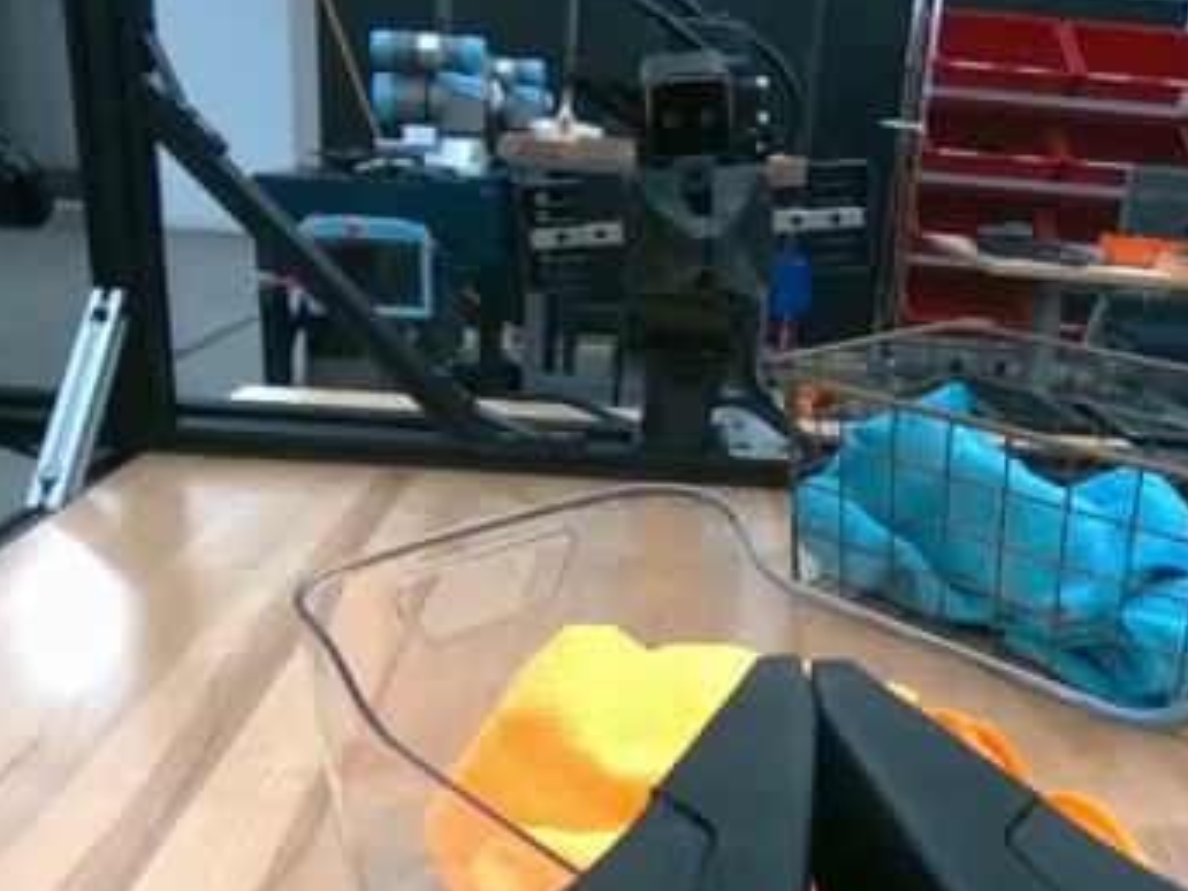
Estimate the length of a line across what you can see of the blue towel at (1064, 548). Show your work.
Real size ≈ 9.3 cm
Endpoints: (1019, 650), (1096, 477)
Size in the image = √((1096 − 1019)² + (650 − 477)²) = 189 px
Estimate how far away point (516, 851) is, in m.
0.278
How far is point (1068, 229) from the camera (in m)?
3.659
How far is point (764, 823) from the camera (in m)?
0.071
